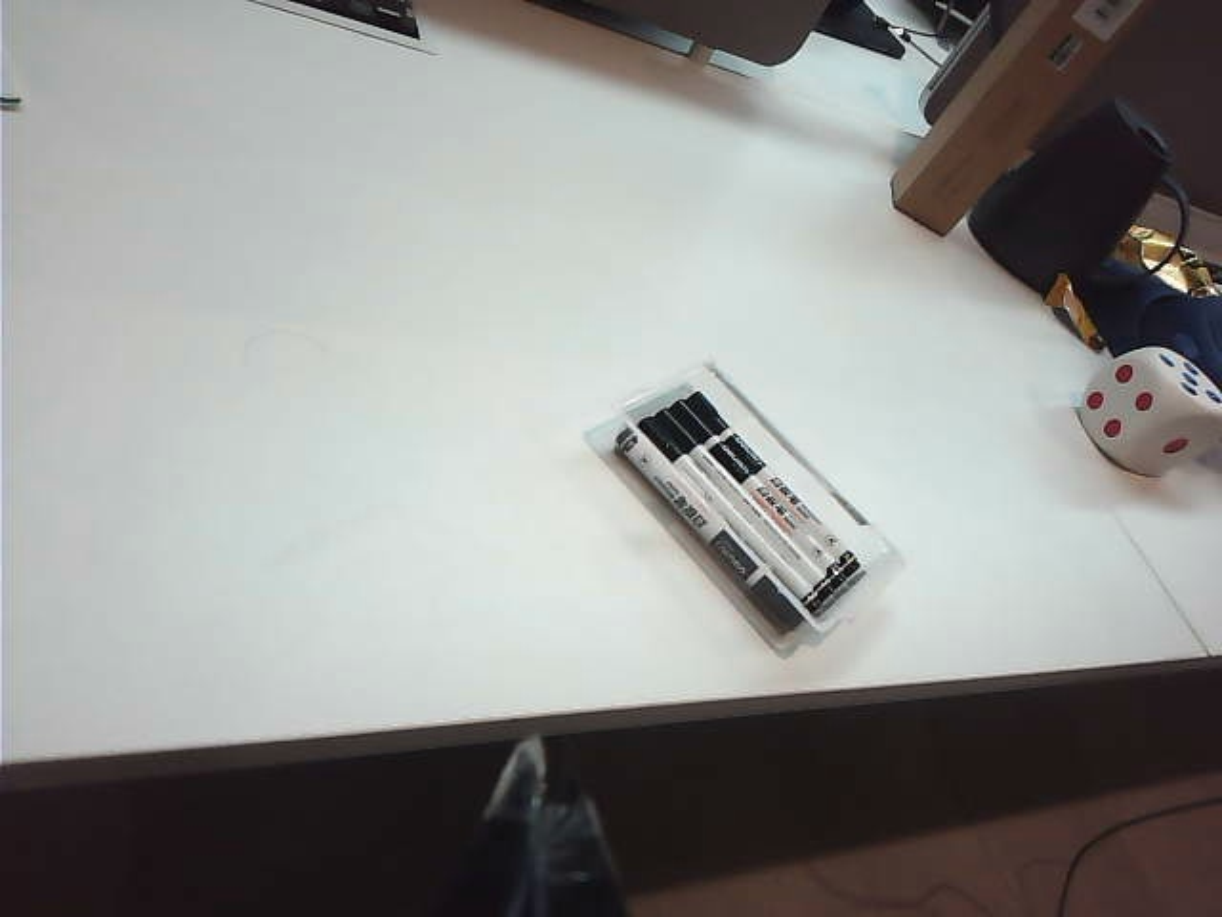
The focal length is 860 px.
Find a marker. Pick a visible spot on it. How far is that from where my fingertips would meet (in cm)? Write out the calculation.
Where the fingertips would meet: at (542, 808), depth ≈ 9.5 cm
Marker: at (770, 597), depth ≈ 46.1 cm
Ahead = object depth - fingertip depth = 46.1 - 9.5 = 36.6 cm
Right of the fingertips ≈ 8.5 cm
Down from the fingertips ≈ 3.5 cm
Distance = √(ahead² + right² + down²) = √(36.6² + 8.5² + 3.5²) = 37.7 cm
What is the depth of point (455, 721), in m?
0.355
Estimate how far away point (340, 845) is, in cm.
97.2
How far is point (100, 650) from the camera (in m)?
0.313
